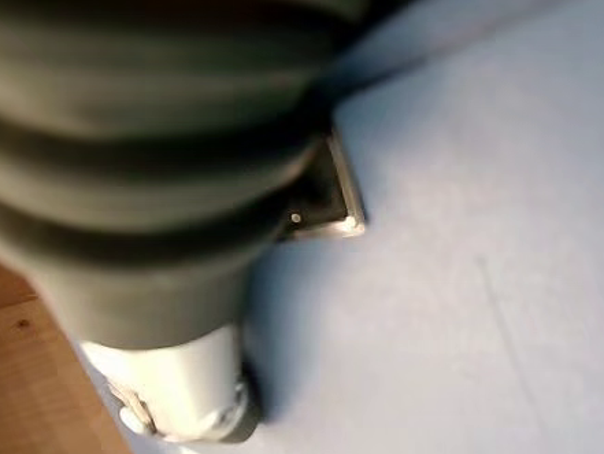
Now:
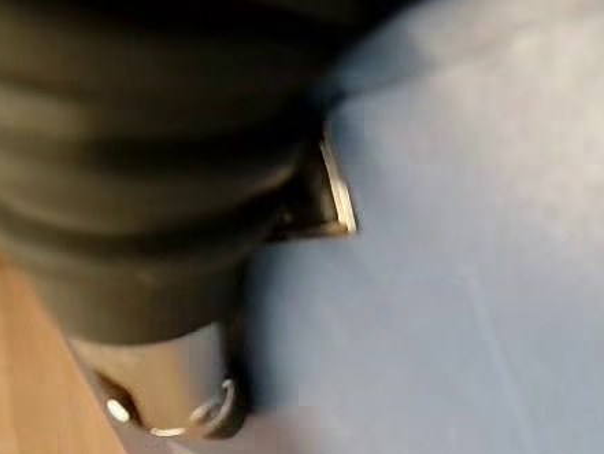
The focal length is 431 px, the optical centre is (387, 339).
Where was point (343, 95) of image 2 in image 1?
moved
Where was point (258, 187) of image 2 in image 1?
on the gripper
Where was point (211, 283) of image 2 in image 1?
on the gripper
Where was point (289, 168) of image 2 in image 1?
on the gripper
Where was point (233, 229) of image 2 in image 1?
on the gripper
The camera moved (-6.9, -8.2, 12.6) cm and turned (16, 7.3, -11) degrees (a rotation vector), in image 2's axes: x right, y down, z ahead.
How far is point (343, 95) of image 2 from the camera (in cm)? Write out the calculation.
In image 1: it moved, so can't triangulate
Depth by eye ~ 8.0 cm
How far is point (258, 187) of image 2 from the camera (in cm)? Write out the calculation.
In image 1: it moves with the camera, so can't triangulate
Depth by eye ~ 7.8 cm
